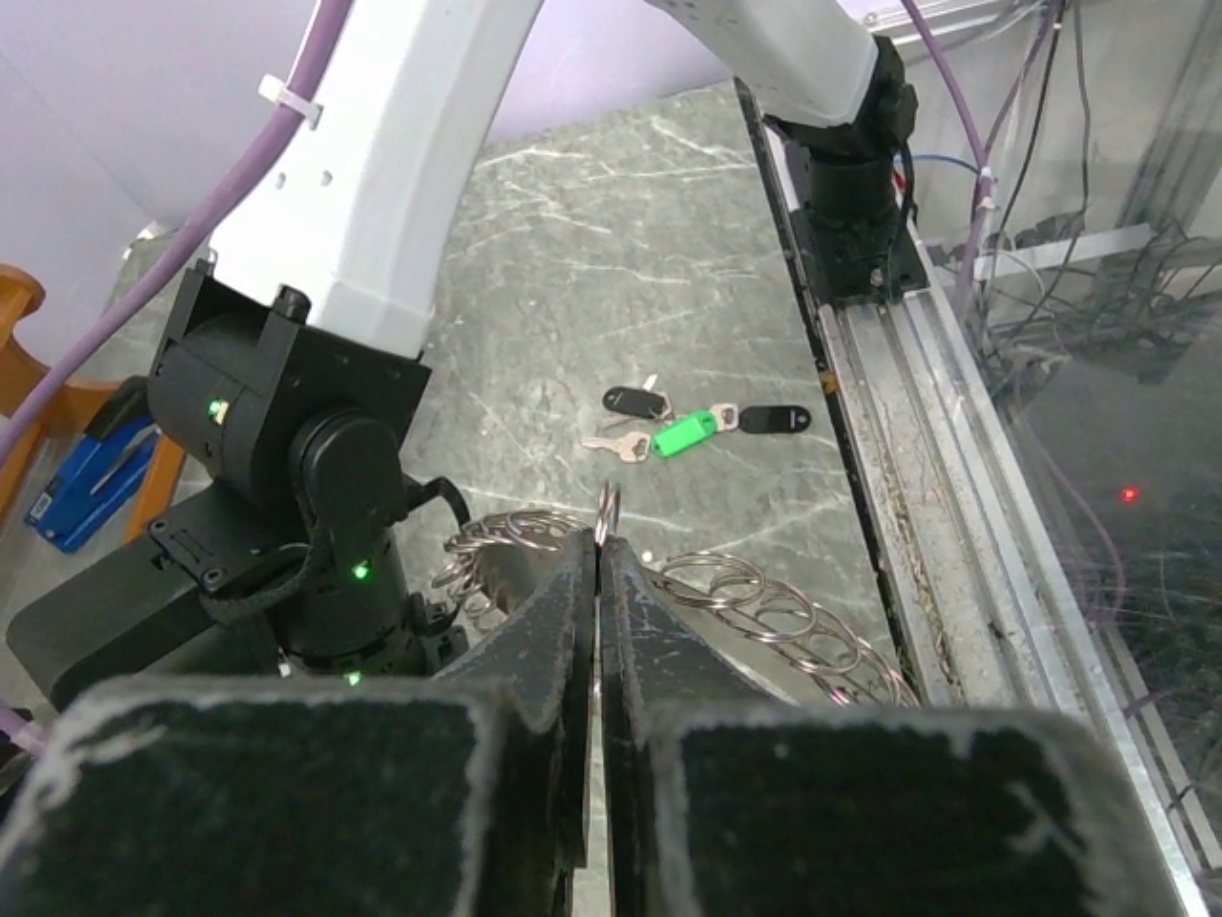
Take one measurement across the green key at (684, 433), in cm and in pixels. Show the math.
Actual span ≈ 4.8 cm
Edges: (653, 449), (715, 418)
Span in the image = sqrt((715 - 653)^2 + (449 - 418)^2) = 69 px
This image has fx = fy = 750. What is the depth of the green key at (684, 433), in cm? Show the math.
Distance = focal length * actual span / span in the image = 750 * 4.8 / 69 = 52.2 cm
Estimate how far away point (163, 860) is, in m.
0.030
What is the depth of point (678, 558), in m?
0.472
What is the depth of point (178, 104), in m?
0.796
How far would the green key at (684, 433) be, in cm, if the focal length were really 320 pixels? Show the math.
Distance = focal length * actual span / span in the image = 320 * 4.8 / 69 = 22.3 cm
